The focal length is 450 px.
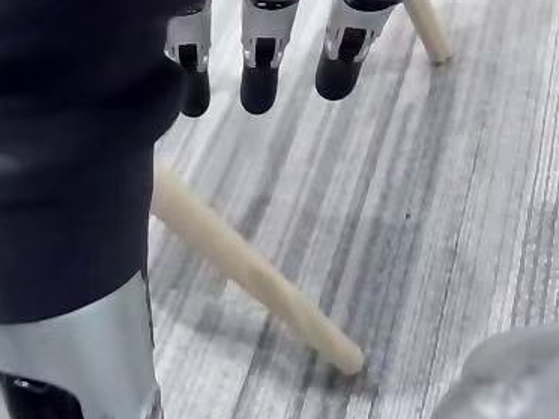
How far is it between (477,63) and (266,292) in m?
0.336

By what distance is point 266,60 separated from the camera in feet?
0.514

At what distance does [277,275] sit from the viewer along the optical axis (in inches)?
11.92

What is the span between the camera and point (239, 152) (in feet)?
2.004

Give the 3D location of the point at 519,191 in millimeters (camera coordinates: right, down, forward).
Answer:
(184, -15, 394)

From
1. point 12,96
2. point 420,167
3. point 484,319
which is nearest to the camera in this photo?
point 12,96

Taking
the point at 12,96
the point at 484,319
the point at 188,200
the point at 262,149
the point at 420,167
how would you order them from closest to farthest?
the point at 12,96
the point at 188,200
the point at 484,319
the point at 420,167
the point at 262,149

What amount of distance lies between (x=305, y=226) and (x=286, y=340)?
0.388 ft

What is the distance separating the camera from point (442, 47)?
0.501 m

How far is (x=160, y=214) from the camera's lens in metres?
0.237

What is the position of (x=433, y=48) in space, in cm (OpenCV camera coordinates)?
(15.8, -17.0, 50.3)

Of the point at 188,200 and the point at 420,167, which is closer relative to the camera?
the point at 188,200

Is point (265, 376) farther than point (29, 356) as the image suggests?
Yes

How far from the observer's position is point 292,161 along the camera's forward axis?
1.785ft

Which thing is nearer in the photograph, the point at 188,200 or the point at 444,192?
the point at 188,200

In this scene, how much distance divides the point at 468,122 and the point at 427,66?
3.79 inches

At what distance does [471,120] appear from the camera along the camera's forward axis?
449 millimetres

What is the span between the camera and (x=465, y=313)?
0.364 metres

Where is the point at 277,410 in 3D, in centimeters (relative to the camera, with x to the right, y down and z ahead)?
(-0.3, 16.7, 39.2)

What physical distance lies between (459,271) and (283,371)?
16.5 cm

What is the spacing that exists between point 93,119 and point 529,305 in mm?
364

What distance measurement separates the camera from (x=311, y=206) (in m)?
0.490

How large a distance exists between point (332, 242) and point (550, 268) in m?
0.167
